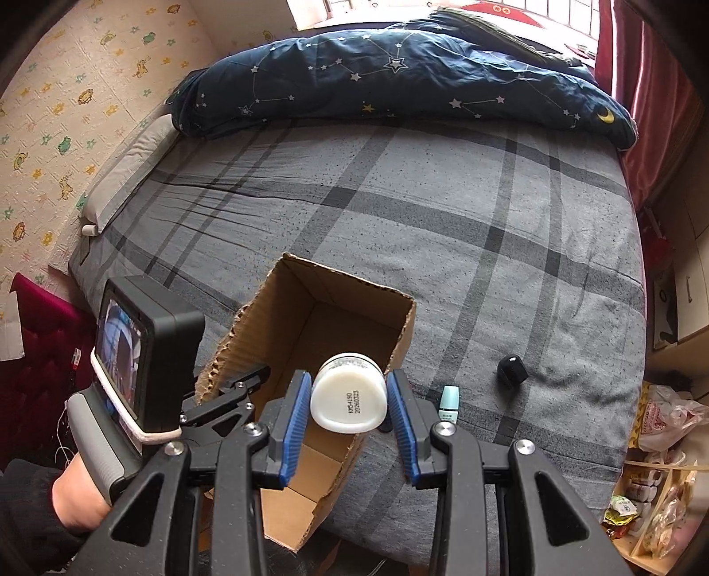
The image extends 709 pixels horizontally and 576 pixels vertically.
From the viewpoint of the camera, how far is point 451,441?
6.8 cm

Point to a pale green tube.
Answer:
(449, 402)

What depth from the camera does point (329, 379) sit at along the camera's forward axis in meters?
0.107

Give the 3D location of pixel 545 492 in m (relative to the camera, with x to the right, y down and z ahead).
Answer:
(0.053, 0.055, 0.046)

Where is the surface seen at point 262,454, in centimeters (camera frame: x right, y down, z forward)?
(-2.7, 4.6, 6.7)

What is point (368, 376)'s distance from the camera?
10.7 centimetres

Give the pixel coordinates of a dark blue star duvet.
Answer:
(399, 75)

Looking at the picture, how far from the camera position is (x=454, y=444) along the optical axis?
0.218 ft

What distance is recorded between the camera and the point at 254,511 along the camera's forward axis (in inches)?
1.76

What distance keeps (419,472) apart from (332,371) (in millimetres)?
56

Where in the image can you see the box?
[328,319]

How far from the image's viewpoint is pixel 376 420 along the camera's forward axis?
0.105 metres

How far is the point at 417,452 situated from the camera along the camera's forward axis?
68mm

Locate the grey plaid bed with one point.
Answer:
(443, 213)

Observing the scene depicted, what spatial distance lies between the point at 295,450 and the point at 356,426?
35 mm

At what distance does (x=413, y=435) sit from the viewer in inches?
2.94

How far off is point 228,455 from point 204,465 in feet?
0.034

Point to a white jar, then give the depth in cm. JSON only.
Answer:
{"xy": [348, 399], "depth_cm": 10.6}

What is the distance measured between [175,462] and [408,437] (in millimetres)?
70
